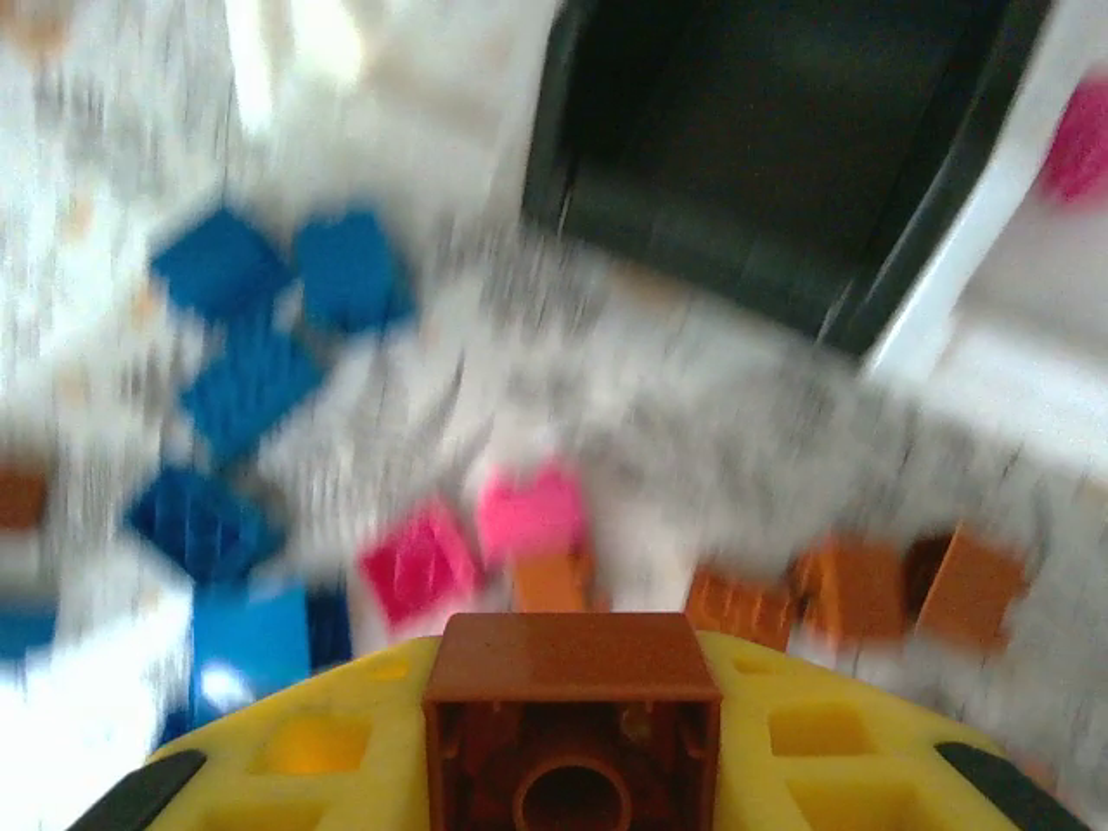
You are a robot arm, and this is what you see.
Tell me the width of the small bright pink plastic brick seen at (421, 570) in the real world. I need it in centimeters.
approx. 3.4 cm
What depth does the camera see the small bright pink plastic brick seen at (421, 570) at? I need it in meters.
approx. 0.217 m
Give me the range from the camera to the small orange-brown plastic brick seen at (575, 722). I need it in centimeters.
approx. 7.3 cm
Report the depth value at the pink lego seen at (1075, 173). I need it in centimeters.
approx. 22.8 cm
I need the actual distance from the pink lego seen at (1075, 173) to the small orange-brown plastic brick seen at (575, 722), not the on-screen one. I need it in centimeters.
approx. 26.0 cm
